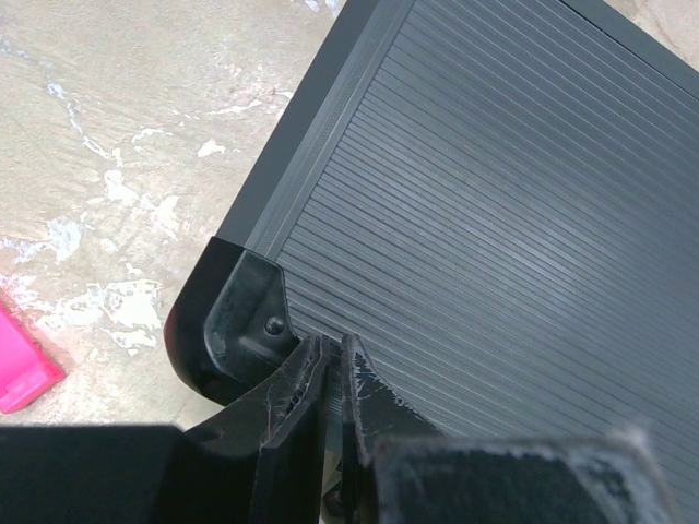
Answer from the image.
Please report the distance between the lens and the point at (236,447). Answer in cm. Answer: 6.4 centimetres
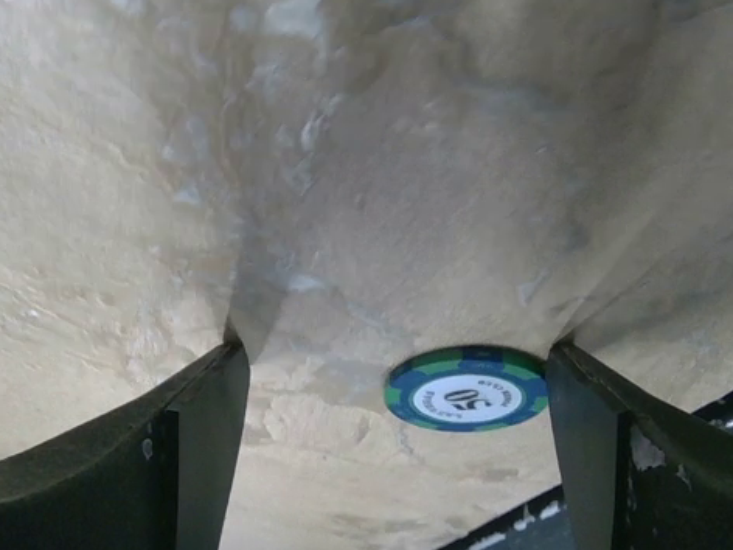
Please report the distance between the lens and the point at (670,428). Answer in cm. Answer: 9.1 centimetres
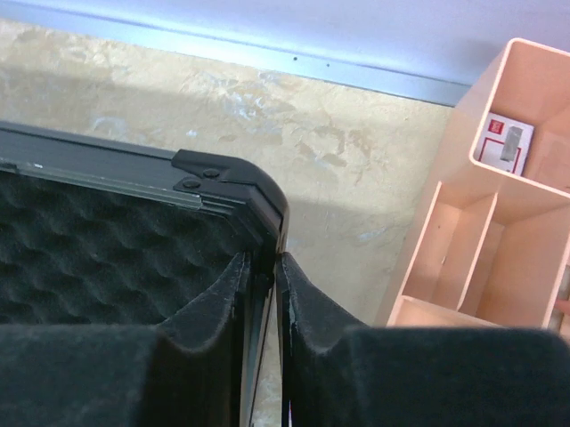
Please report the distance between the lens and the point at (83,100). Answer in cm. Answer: 33.2 centimetres
